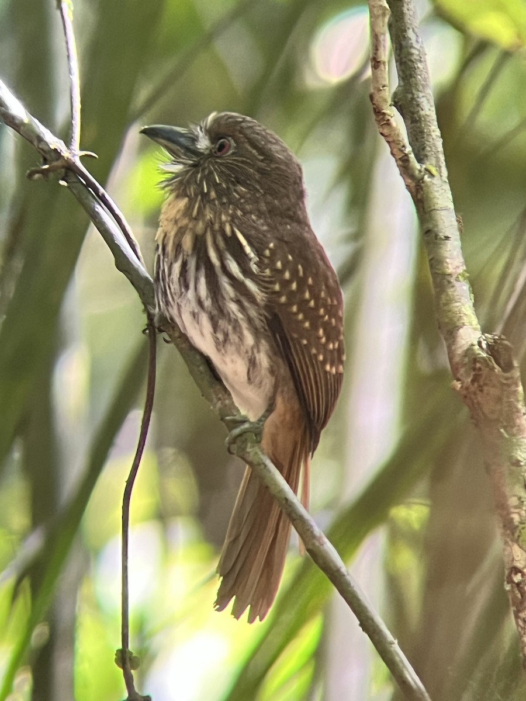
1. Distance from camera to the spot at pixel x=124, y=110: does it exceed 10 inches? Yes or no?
Yes.
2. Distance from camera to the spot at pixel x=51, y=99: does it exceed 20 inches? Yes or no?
No.
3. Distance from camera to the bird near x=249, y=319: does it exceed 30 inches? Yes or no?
No.
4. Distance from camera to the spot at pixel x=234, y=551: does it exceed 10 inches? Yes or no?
Yes.
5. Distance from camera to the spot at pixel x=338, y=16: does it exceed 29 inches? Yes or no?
No.
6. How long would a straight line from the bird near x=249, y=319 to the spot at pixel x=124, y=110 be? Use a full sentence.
The Euclidean distance from the bird near x=249, y=319 to the spot at pixel x=124, y=110 measures 10.0 centimeters.
